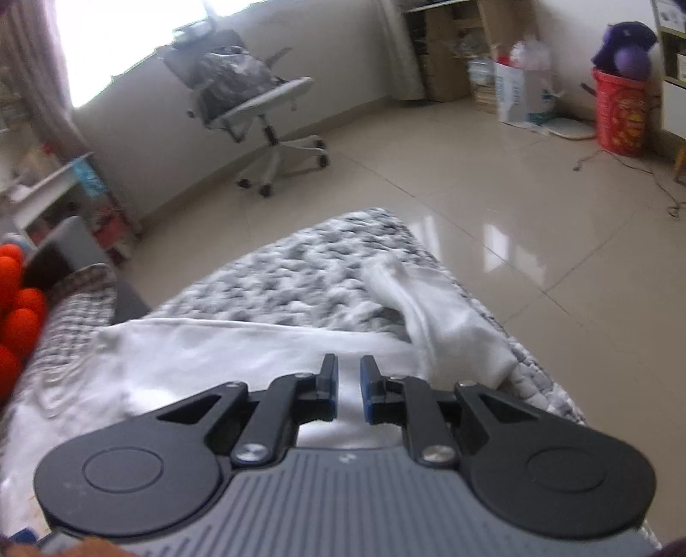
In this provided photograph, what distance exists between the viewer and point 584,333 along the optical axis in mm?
528

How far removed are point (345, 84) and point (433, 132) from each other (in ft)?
2.830

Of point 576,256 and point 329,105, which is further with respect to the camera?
point 329,105

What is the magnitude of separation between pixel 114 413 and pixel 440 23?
2369mm

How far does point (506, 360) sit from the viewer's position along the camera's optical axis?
168 millimetres

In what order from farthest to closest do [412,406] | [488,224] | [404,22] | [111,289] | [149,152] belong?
1. [149,152]
2. [404,22]
3. [488,224]
4. [111,289]
5. [412,406]

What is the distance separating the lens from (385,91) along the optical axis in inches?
79.86

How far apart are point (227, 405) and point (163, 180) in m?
2.271

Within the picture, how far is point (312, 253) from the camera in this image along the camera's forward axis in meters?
0.303

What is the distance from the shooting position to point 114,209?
5.415 ft

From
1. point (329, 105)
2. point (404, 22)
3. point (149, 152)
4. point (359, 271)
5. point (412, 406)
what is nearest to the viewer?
point (412, 406)

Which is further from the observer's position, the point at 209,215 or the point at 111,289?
the point at 209,215

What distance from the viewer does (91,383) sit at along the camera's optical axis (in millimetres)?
257

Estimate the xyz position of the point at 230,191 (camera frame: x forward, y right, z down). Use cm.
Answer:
(177.5, -68.4, -55.7)

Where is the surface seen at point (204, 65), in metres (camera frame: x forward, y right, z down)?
(1.247, -0.722, -1.128)

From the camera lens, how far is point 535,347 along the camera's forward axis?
21.99 inches

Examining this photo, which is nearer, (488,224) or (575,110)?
(488,224)

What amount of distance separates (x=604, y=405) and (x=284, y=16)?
2.421 m

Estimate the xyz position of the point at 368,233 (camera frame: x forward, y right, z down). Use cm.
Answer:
(32.6, 2.4, -5.2)

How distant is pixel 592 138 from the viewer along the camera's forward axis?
1027 mm

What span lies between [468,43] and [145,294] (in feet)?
7.668

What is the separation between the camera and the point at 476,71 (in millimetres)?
1374

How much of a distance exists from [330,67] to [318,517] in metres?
2.330
